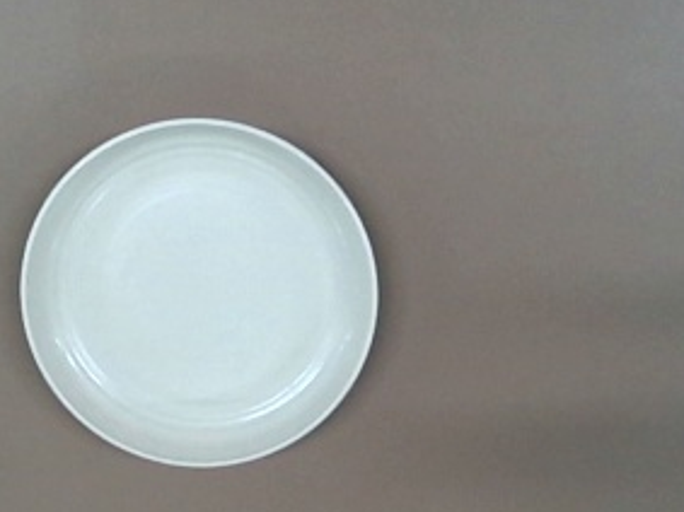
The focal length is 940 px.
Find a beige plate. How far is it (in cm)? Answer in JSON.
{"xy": [199, 293], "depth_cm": 54.0}
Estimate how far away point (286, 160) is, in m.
0.508
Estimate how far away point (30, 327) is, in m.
0.524
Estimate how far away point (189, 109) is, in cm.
52.3
